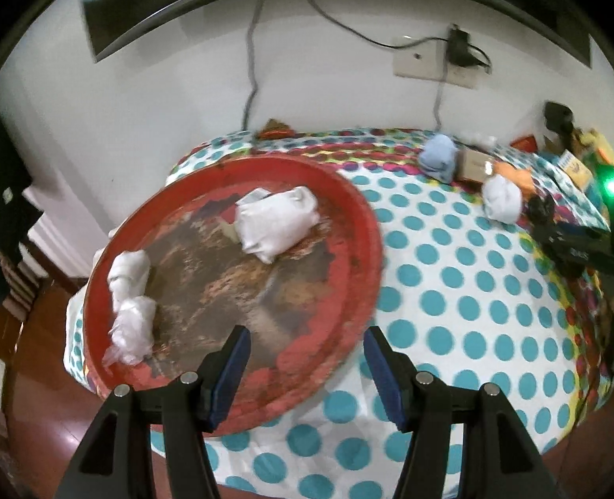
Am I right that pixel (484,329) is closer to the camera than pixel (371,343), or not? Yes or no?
No.

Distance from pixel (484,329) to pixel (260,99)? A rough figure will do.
48 centimetres.

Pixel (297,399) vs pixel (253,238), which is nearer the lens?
Pixel (297,399).

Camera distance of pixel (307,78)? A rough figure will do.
36 centimetres.

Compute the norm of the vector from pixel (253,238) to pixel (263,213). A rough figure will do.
2 centimetres.

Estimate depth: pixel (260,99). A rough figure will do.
39 centimetres.

